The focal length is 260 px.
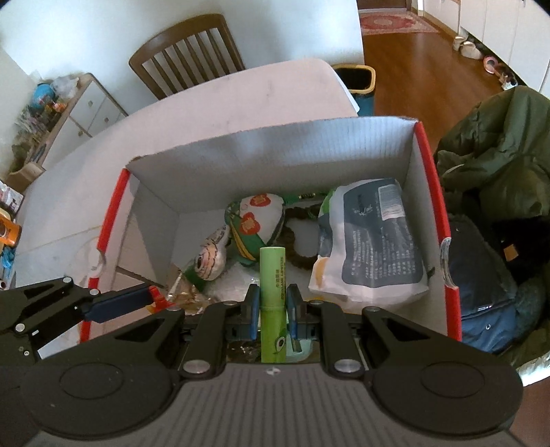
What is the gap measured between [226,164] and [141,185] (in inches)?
4.23

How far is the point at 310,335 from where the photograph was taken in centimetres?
8.8

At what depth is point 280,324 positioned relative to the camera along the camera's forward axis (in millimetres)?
115

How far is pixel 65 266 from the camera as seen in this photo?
0.39m

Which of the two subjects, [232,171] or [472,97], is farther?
[472,97]

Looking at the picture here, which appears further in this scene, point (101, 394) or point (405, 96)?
point (405, 96)

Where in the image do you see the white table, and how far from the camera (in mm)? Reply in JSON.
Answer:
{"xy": [223, 100], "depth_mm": 410}

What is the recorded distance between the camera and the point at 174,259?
0.994ft

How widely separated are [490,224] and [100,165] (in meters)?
0.85

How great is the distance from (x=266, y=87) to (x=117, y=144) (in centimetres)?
35.1

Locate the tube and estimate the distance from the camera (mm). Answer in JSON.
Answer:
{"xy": [272, 275], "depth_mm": 120}

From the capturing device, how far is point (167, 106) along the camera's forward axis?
468 millimetres

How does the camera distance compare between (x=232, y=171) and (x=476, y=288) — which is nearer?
(x=232, y=171)

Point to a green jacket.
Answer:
(498, 151)

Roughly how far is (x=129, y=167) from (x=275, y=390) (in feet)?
0.85

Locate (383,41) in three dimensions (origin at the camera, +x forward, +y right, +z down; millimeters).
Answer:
(1492, 863, -1505)

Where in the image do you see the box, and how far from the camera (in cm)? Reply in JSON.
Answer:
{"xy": [275, 144], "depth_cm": 20.3}

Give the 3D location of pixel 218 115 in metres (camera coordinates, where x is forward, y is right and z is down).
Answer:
(0.397, -0.095, -0.195)

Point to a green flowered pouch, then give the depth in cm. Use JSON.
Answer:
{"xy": [254, 224], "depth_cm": 24.6}

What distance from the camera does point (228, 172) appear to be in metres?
0.24

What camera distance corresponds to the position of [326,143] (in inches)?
7.72

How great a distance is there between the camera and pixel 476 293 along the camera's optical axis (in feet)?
1.08

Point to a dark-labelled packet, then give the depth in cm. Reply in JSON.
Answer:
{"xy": [375, 237], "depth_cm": 19.0}
